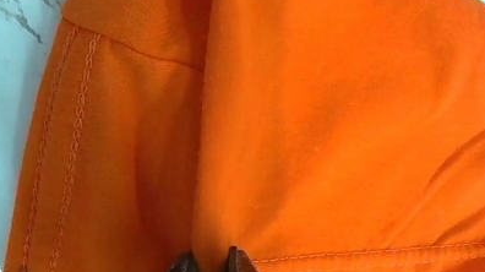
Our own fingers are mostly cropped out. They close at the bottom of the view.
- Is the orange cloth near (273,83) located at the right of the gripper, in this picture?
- Yep.
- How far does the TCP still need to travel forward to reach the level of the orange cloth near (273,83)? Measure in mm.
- That'd be 39 millimetres.
